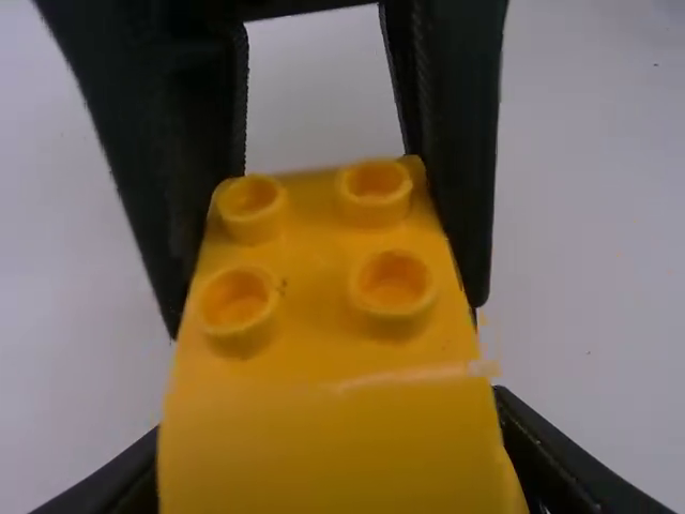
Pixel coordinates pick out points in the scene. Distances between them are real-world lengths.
Straight-line distance, the point at (x=47, y=453) to the point at (x=664, y=136): 22.9 cm.
The picture puts the point at (x=441, y=174) at a depth of 5.3 cm.
Between the point at (x=110, y=288) and the point at (x=47, y=453), the lens is nearest to the point at (x=47, y=453).
